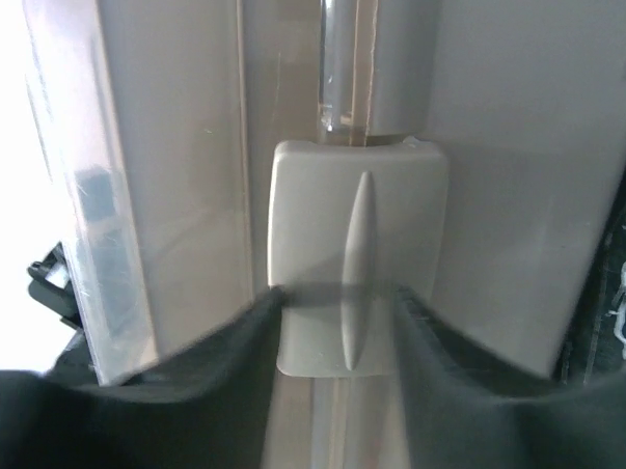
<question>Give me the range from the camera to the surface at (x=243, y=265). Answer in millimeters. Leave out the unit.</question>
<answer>174</answer>
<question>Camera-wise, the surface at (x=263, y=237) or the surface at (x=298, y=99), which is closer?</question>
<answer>surface at (x=298, y=99)</answer>
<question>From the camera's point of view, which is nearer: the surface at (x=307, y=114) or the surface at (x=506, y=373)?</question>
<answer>surface at (x=506, y=373)</answer>
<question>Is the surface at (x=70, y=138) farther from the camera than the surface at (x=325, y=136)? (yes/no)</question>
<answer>yes</answer>
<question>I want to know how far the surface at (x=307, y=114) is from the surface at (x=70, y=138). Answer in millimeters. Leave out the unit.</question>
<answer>79</answer>
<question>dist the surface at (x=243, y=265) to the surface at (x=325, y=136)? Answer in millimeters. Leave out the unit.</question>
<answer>69</answer>
